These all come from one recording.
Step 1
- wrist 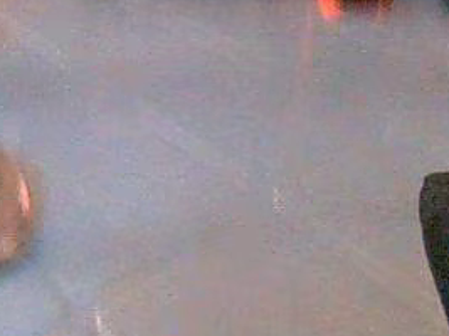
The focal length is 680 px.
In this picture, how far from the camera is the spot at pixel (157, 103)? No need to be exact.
The spot at pixel (157, 103) sits about 38 centimetres away.
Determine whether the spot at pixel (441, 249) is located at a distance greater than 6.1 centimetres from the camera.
Yes.
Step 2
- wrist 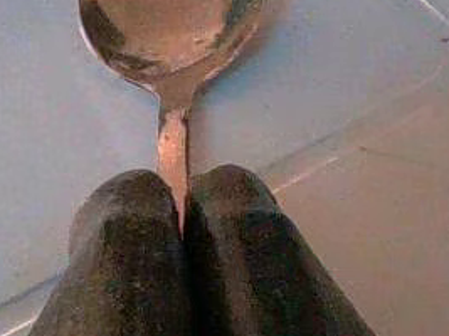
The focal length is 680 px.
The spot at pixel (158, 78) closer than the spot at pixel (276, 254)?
No.
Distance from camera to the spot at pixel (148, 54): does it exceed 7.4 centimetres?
Yes.
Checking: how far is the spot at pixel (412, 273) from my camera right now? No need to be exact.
It's 11 centimetres away.
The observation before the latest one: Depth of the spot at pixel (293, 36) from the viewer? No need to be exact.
The camera is 49 centimetres from the spot at pixel (293, 36).
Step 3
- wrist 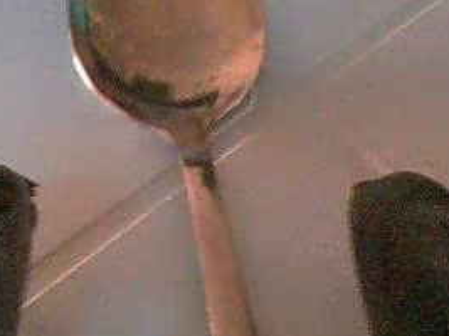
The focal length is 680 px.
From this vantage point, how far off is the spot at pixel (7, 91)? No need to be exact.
About 15 centimetres.
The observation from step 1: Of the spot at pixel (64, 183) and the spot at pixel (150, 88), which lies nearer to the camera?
The spot at pixel (64, 183) is closer to the camera.
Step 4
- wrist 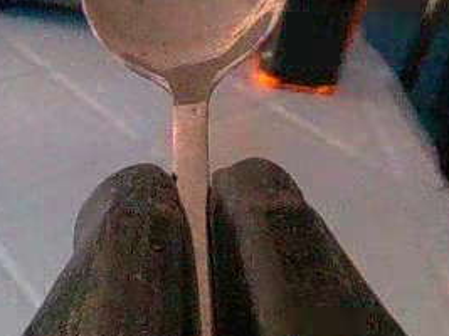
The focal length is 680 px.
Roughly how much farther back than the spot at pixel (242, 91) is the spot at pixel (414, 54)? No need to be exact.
The spot at pixel (414, 54) is 60 centimetres farther back.
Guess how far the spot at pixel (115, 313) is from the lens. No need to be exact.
6 centimetres.
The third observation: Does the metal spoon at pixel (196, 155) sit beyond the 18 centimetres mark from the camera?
No.
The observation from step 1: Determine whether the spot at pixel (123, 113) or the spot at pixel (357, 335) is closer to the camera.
Pretty sure it's the spot at pixel (357, 335).
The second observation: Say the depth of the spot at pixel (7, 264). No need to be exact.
11 centimetres.
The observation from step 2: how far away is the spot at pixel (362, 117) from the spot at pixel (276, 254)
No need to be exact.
Just about 6 centimetres.
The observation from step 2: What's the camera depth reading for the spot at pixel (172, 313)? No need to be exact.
7 centimetres or so.
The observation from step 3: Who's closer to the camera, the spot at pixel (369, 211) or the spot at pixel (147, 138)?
the spot at pixel (369, 211)
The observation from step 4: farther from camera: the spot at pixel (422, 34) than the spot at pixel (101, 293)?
Yes.
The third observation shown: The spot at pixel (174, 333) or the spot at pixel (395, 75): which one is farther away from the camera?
The spot at pixel (395, 75) sits farther back.
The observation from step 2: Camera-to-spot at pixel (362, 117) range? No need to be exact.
Roughly 13 centimetres from the viewpoint.
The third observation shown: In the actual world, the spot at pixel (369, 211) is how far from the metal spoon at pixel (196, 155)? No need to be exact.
Around 4 centimetres, point to point.
